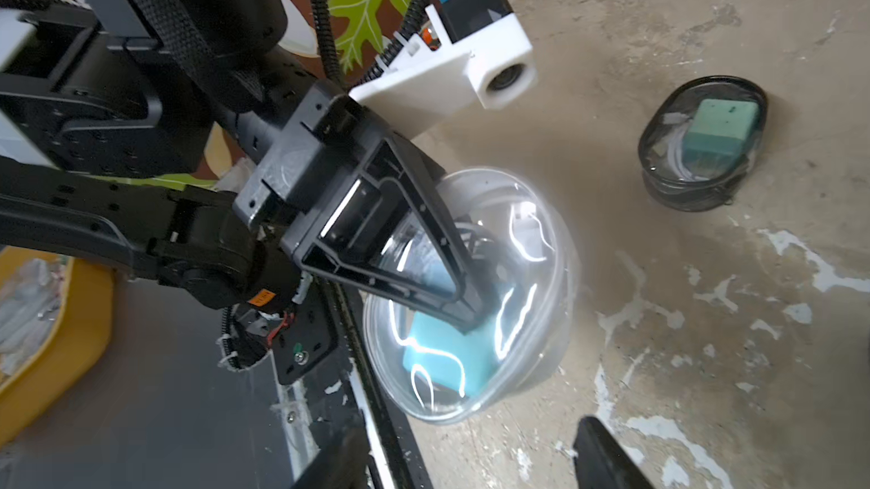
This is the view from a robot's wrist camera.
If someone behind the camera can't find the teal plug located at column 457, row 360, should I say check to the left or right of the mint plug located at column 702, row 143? Left
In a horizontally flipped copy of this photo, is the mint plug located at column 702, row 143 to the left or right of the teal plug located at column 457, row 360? Left
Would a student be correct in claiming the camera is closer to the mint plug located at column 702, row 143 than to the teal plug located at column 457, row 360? No
